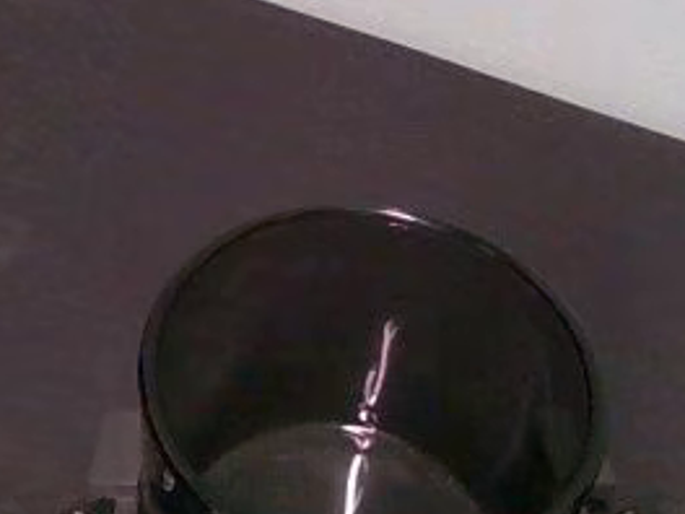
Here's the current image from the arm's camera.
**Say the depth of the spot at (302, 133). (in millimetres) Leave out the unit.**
291

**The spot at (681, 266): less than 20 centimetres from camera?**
no

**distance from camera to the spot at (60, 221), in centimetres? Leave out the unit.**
25.4

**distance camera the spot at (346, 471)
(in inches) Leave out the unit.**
7.9

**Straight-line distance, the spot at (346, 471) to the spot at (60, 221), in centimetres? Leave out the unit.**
10.1

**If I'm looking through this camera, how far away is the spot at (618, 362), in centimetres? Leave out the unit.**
24.3

